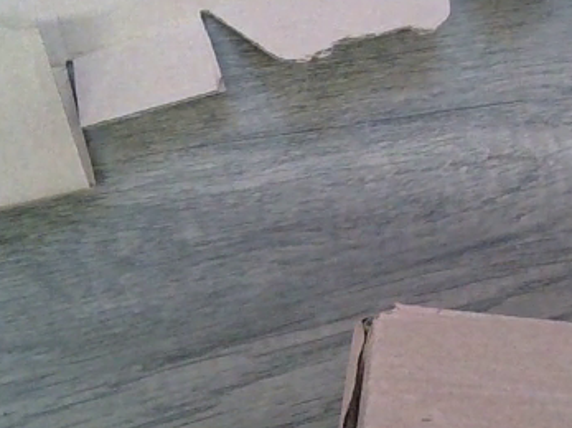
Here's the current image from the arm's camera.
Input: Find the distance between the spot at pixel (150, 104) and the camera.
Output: about 212 mm
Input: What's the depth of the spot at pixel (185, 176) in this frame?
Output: about 216 mm
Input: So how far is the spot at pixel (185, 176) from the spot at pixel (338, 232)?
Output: about 53 mm
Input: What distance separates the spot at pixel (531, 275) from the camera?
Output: about 192 mm
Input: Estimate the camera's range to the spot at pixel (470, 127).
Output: about 213 mm
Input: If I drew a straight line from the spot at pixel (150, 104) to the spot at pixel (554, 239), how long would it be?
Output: about 134 mm
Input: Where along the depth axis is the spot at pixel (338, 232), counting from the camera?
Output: about 204 mm
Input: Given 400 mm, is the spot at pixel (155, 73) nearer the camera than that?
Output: yep
